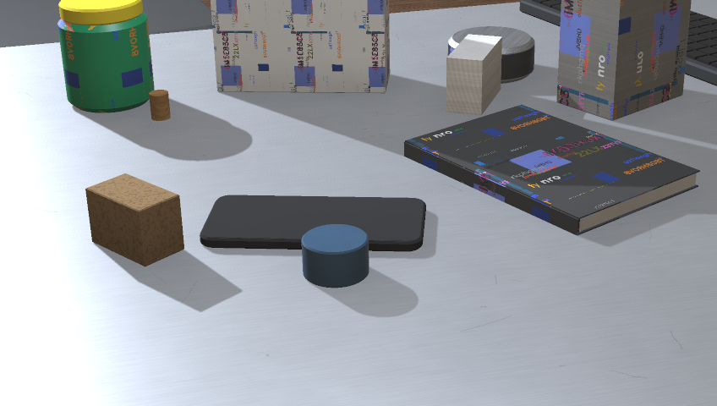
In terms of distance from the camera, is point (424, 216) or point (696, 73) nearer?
point (424, 216)

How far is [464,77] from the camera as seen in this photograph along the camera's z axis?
1.090 meters

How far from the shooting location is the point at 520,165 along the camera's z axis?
37.71 inches

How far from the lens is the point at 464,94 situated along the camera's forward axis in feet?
3.598

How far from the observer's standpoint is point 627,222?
89.2 centimetres

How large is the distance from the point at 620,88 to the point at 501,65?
5.37 inches

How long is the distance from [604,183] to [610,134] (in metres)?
0.138

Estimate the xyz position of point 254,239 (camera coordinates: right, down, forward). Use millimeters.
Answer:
(-73, 26, 863)

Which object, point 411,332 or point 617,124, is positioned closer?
point 411,332

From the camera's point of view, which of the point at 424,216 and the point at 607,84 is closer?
the point at 424,216

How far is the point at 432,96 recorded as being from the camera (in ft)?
3.769

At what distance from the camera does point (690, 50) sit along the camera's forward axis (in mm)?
1205

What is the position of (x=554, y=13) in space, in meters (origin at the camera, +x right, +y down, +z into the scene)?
(0.217, -0.210, 1.350)

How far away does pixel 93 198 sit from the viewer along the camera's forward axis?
0.861 metres

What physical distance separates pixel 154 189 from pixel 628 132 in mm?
428

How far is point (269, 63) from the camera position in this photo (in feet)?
3.802

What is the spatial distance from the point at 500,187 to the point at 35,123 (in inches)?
17.54
